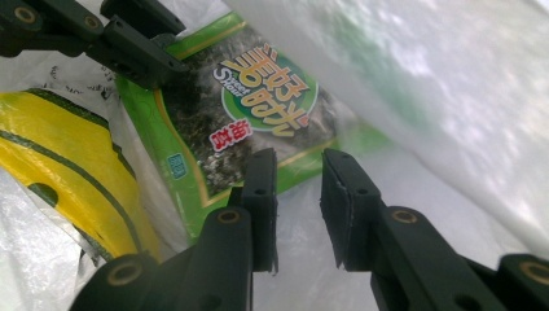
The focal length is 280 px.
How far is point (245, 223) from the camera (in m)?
0.070
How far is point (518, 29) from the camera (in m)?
0.175
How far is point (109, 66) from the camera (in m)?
0.135
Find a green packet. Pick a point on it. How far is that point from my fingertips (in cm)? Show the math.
Where the fingertips would meet: at (296, 171), depth ~ 11.2 cm
Green packet: at (249, 105), depth ~ 15.1 cm
Forward = object depth - fingertip depth = 15.1 - 11.2 = 3.9 cm
Right of the fingertips ~ -2.2 cm
Down from the fingertips ~ -3.3 cm
Total distance = sqrt(forward**2 + right**2 + down**2) = sqrt(3.9**2 + (-2.2)**2 + (-3.3)**2) = 5.6 cm
